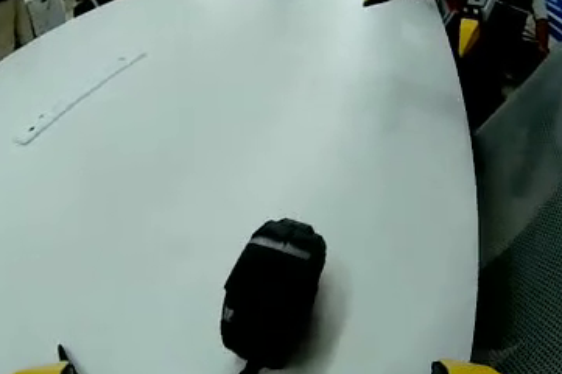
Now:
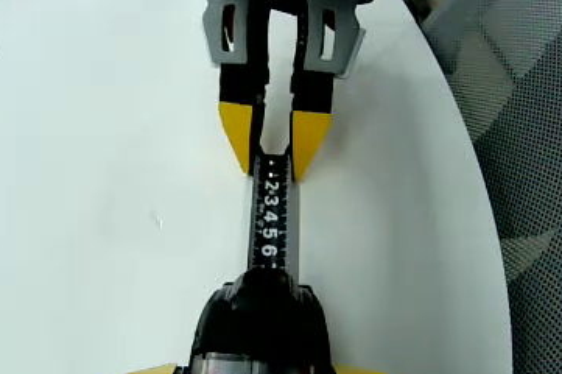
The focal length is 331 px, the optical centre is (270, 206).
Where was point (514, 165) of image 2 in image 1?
[510, 234]
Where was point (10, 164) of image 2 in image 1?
[139, 133]
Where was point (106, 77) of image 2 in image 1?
[229, 101]
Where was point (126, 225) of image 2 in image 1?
[221, 195]
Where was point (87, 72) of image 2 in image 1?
[216, 93]
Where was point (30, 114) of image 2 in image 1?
[163, 106]
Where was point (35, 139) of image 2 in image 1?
[164, 124]
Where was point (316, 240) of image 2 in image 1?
[344, 239]
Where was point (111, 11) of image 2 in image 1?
[241, 54]
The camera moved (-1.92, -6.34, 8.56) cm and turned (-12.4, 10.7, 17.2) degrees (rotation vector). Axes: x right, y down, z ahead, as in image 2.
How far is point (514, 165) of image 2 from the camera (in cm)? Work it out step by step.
Same point in image 1: (510, 234)
Lens distortion: too large to triangulate
Depth ≈ 20.6 cm
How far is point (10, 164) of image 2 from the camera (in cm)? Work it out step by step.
Same point in image 1: (139, 133)
Lens distortion: too large to triangulate
Depth ≈ 22.9 cm
